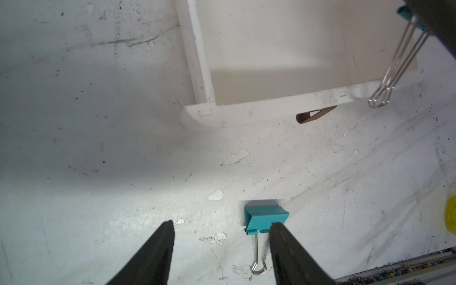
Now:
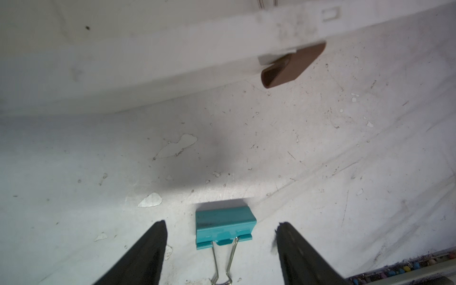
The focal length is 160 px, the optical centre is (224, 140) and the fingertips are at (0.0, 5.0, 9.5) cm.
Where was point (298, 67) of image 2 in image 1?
[320, 114]
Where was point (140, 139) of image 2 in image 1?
[214, 151]
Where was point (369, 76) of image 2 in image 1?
[353, 119]
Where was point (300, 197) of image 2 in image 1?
[313, 202]
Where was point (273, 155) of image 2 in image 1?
[295, 168]
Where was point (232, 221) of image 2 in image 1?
[273, 213]
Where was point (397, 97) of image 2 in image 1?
[371, 134]
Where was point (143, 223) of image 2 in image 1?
[209, 213]
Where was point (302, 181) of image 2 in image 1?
[314, 189]
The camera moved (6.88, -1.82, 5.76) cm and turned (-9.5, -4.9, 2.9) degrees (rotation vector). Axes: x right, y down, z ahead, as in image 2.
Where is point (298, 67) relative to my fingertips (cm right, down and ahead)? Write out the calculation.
Same point in image 1: (320, 114)
Lens distortion: small
Corrected for the turn = (320, 114) rotated by (9.5, 4.9, -2.9) degrees = (342, 77)
Disparity in x = 342 - 298 = 44 px
Pixels from centre = 342 - 224 = 118 px
Depth = (focal length × move right - pixels from centre × move ahead) / disparity = (160 × 6.88 - 118 × 5.76) / 44 = (1100.8 - 679.68) / 44 = 421.12 / 44 = 9.6 cm
Right of the camera ≈ 4.4 cm
Down from the camera ≈ -4.1 cm
From the fingertips = (right, down, depth) - fingertips = (4.4, -4.1, 9.6) - (0.0, 5.0, 9.5) = (4.4, -9.1, 0.1) cm
Is that point where the fingertips would close? no
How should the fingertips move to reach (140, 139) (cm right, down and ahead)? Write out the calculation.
Same point in image 1: (214, 151)
Lens distortion: small
Corrected for the turn = (214, 151) rotated by (9.5, 4.9, -2.9) degrees = (228, 125)
Disparity in x = 228 - 140 = 88 px
Pixels from centre = 228 - 224 = 4 px
Depth = (focal length × move right - pixels from centre × move ahead) / disparity = (160 × 6.88 - 4 × 5.76) / 88 = (1100.8 - 23.04) / 88 = 1077.76 / 88 = 12.2 cm
Right of the camera = (x - centre x) × depth / focal length = (140 - 224) × 12.2 / 160 = -6.4 cm
Down from the camera = (y - centre y) × depth / focal length = (139 - 140) × 12.2 / 160 = -0.1 cm
From the fingertips = (right, down, depth) - fingertips = (-6.4, -0.1, 12.2) - (0.0, 5.0, 9.5) = (-6.4, -5.1, 2.7) cm
Is that point where the fingertips would close? no
